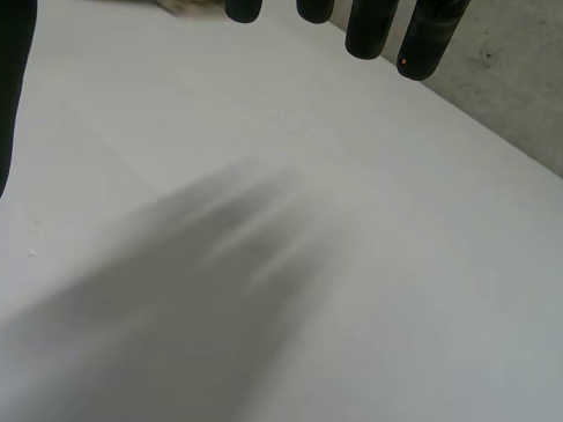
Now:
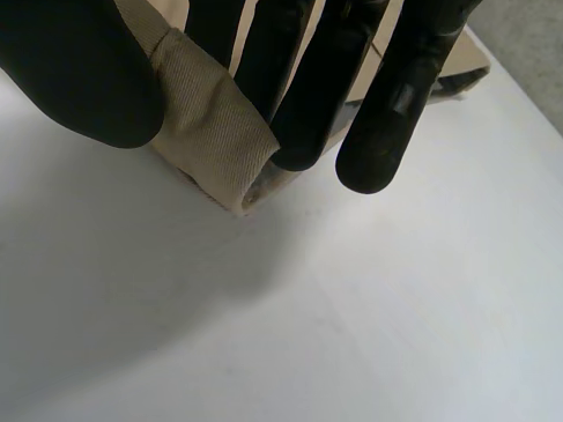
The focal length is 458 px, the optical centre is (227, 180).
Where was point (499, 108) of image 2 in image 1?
[438, 132]
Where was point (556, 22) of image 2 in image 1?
[458, 41]
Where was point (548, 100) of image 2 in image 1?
[474, 105]
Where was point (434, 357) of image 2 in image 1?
[461, 407]
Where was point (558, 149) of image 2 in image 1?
[497, 148]
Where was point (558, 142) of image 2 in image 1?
[495, 141]
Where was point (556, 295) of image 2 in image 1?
[537, 298]
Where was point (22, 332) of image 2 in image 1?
out of view
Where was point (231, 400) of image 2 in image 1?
out of view
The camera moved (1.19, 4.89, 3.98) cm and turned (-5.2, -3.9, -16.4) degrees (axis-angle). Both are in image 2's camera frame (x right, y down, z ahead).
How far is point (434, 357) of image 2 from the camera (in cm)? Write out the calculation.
Same point in image 1: (461, 407)
Lens distortion: small
Without the rotation = (461, 407) rotated by (5.2, 3.9, 16.4) degrees = (421, 423)
Shift in y = 423 - 357 = 66 px
Pixels from centre = 423 - 180 = 243 px
Depth = (focal length * move down - pixels from centre * move ahead) / shift = (458 * 4.89 - 243 * 3.98) / 66 = (2239.62 - 967.14) / 66 = 1272.48 / 66 = 19.3 cm
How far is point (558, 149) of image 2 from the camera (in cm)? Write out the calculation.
Same point in image 1: (497, 148)
Lens distortion: too large to triangulate
Depth by eye: about 51.1 cm
